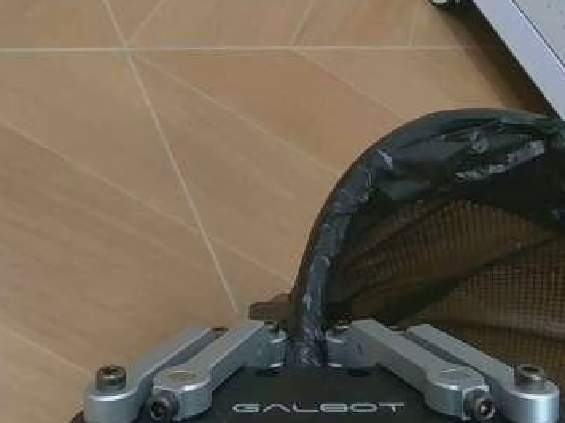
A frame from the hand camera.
Say the depth of pixel (274, 142). Tell me briefly. Looks like 619 mm.
Need the closer of pixel (358, 7) and pixel (155, 326) to the camera. Answer in a sentence. I'd say pixel (155, 326).
checking depth order, pixel (268, 3) or pixel (7, 266) nearer the camera? Tell me briefly. Closer: pixel (7, 266)
Tell me whether pixel (393, 78) is closer to the camera than pixel (93, 147). Write 1 for yes and 0 for no. 0
What's the straight distance from pixel (7, 266) over to pixel (274, 142)? Tell me briefly. Straight line: 280 mm.
